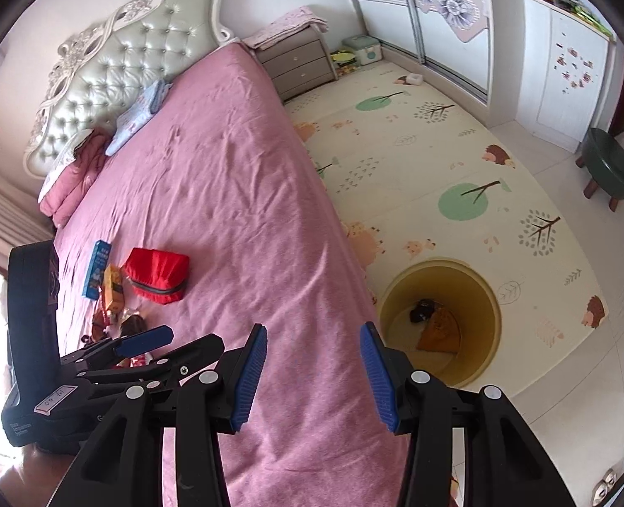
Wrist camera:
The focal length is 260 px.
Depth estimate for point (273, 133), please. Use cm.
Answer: It's about 50.2 cm away.
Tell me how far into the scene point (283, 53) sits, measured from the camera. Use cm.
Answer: Around 117.1 cm.
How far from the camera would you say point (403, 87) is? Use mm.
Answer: Around 1188 mm.
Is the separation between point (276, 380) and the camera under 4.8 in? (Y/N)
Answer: N.
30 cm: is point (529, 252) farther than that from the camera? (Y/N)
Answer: Y.
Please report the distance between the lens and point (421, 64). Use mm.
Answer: I'd estimate 1086 mm.
